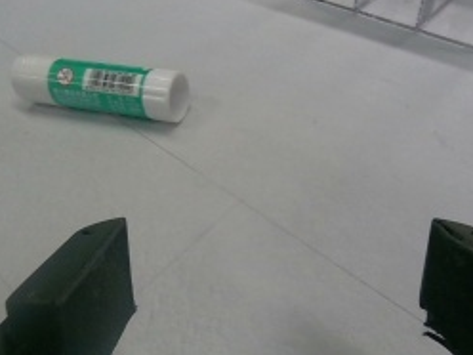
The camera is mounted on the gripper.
Question: The white tube: how wide? (in centimeters)
Answer: 2.3

Question: For this image, determine the depth of the white tube. (in centimeters)
Answer: 20.4

